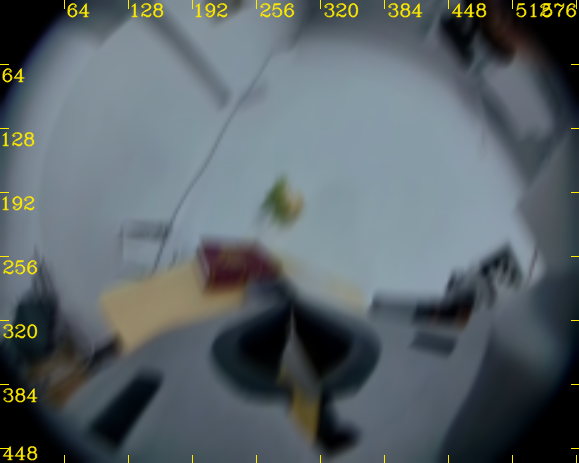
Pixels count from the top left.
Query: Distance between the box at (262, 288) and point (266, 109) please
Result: Close to 87.3 centimetres.
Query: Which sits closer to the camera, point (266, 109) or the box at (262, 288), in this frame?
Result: Closer: the box at (262, 288)
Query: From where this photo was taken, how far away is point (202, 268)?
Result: About 29.7 centimetres.
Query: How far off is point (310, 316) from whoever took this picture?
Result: Its depth is about 7.8 centimetres.
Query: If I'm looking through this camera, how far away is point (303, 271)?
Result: I'd say 36.7 centimetres.
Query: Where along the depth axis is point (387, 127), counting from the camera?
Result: 52.0 centimetres from the camera.
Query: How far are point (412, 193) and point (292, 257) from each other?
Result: 66.2 centimetres or so.
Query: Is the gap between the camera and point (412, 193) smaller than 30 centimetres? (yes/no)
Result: no
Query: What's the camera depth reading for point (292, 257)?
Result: Depth: 62.6 centimetres.
